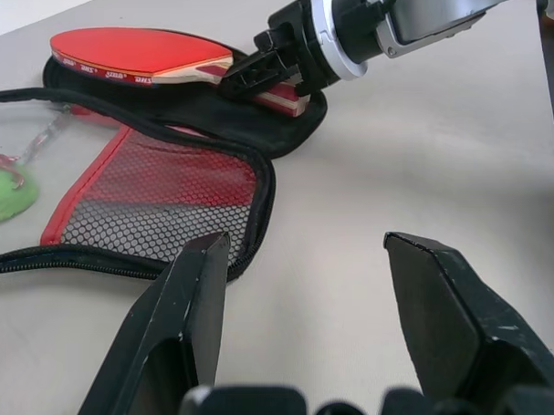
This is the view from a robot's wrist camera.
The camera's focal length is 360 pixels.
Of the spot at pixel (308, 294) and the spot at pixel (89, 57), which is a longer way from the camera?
spot at pixel (89, 57)

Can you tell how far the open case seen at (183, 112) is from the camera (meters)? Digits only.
0.297

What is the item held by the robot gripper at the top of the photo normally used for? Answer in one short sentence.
It is used to hit the ball in table tennis.

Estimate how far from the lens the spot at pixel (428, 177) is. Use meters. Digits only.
0.258

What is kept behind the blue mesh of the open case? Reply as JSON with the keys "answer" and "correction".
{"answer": null, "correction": "The mesh is not blue; it looks red and grey, and nothing can be clearly made out behind it."}

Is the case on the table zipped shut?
No, it's open.

